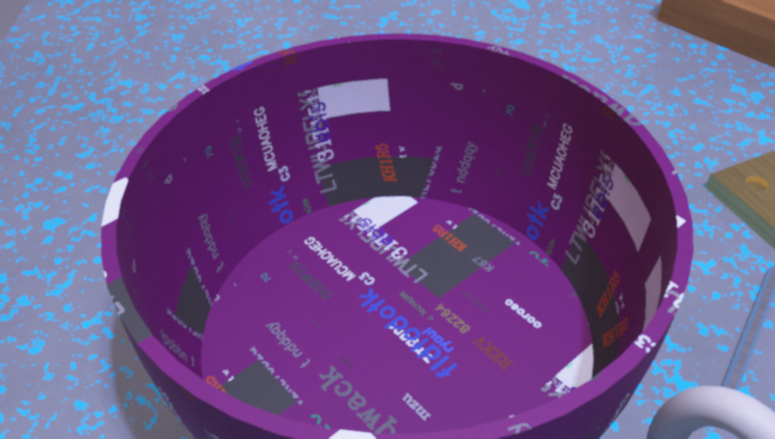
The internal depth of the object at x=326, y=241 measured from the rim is 73 millimetres.
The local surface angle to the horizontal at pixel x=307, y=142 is 81 degrees.
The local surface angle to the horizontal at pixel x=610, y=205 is 83 degrees.
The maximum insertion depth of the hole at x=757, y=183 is 3 millimetres.
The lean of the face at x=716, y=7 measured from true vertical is 0 degrees.
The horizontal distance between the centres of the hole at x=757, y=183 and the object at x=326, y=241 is 177 millimetres.
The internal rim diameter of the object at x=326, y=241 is 168 millimetres.
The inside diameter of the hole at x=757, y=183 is 10 millimetres.
